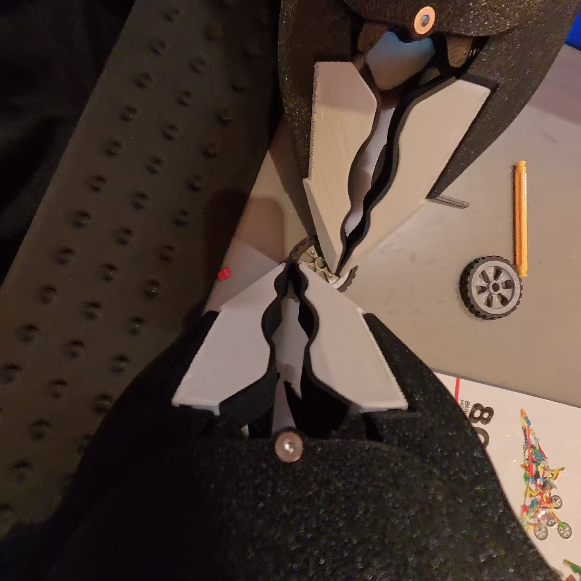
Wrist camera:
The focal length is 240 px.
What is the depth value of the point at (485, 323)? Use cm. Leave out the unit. 17.9
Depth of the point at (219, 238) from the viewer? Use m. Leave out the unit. 0.146
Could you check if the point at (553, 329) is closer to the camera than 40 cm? yep
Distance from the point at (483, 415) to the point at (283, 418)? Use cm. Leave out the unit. 13.8
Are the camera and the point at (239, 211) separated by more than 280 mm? nope
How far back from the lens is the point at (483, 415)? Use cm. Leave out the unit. 16.9
